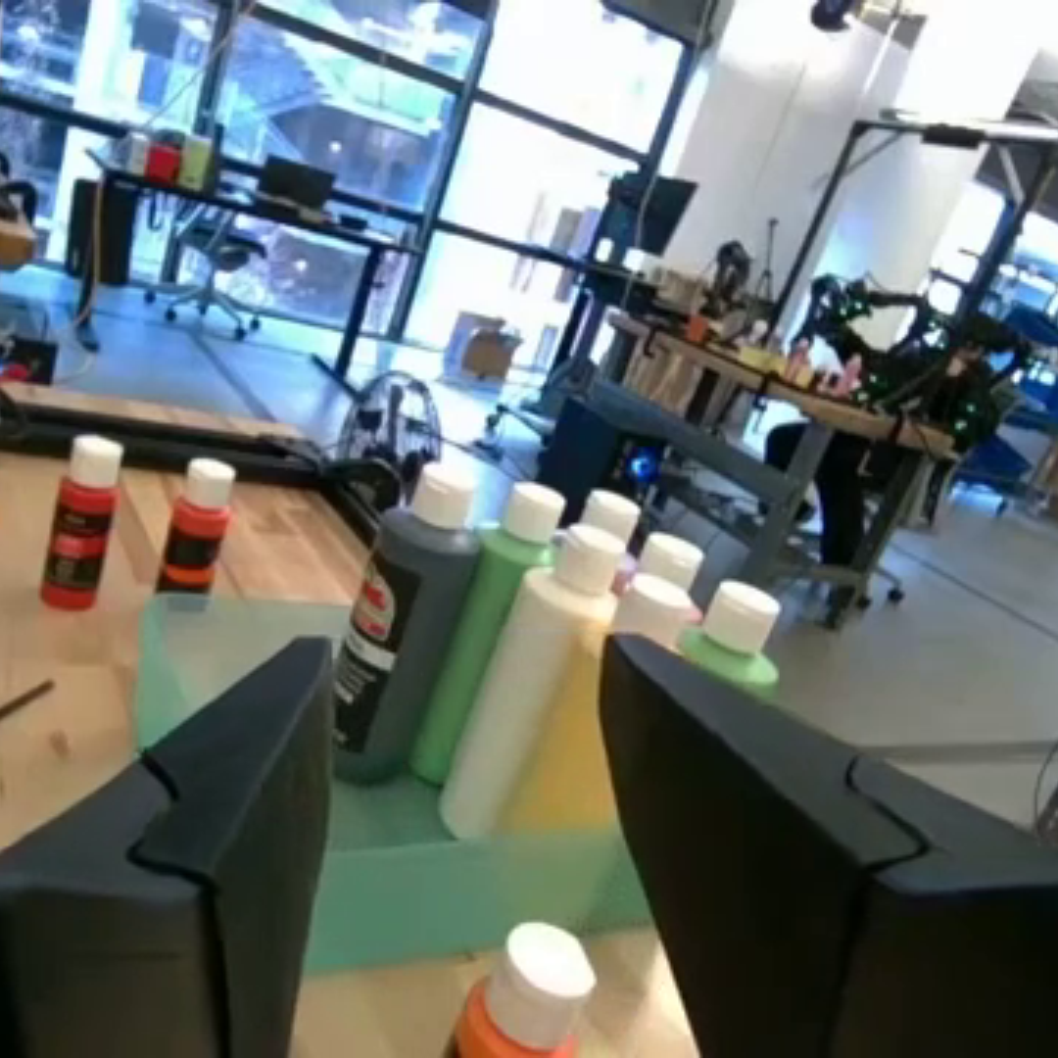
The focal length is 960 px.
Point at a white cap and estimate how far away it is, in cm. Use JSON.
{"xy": [542, 980], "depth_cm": 26.0}
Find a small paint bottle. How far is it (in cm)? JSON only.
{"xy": [86, 489], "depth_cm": 53.2}
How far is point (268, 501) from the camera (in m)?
0.816
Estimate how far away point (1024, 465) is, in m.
5.268
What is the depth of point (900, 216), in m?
4.626
